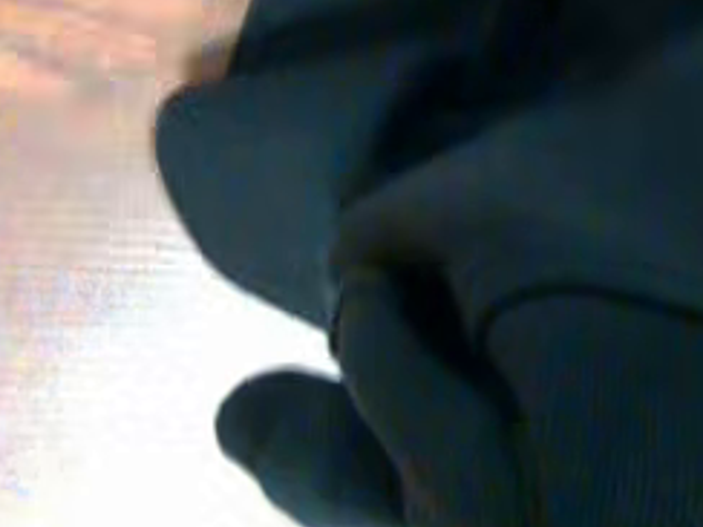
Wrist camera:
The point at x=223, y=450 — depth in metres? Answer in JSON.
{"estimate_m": 0.307}

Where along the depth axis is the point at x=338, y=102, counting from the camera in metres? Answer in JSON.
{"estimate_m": 0.264}

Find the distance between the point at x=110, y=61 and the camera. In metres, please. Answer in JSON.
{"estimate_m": 0.285}

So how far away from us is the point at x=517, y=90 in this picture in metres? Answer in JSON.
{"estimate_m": 0.265}

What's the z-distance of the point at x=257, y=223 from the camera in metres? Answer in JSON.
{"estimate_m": 0.277}

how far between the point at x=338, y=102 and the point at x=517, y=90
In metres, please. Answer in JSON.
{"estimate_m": 0.050}

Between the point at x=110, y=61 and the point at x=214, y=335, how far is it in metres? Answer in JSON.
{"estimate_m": 0.084}

